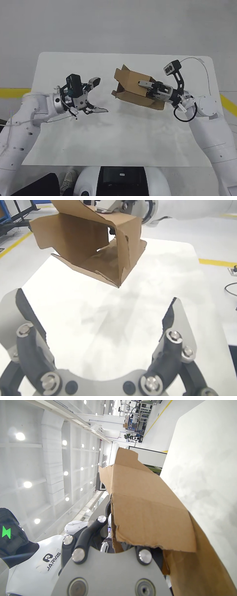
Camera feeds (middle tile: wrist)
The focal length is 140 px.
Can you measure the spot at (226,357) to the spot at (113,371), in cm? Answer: Roughly 25.1 cm.
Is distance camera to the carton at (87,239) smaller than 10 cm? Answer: Nope.
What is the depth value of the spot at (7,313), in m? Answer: Roughly 0.076 m.
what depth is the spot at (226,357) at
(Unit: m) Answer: Roughly 0.314 m.
